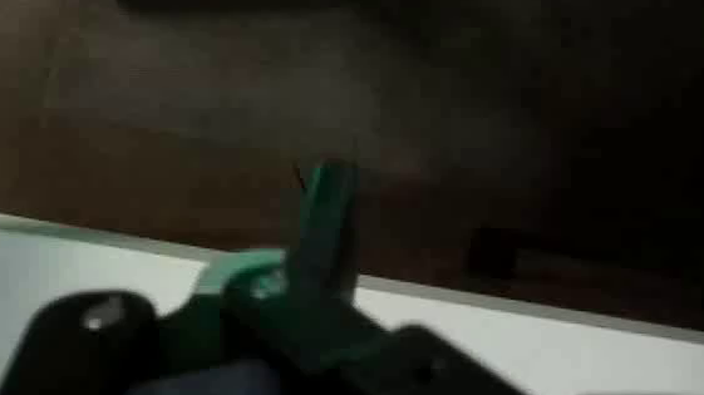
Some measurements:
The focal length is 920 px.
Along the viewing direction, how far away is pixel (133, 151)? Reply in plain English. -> Pixel (133, 151) appears at a camera distance of 4.7 ft.
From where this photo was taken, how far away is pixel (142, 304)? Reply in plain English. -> The scene depth at pixel (142, 304) is 0.4 ft.
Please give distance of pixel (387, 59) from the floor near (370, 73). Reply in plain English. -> The distance from pixel (387, 59) to the floor near (370, 73) is 0.1 ft.
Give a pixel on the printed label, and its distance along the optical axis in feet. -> I can't spot any printed label.
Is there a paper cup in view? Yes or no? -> no
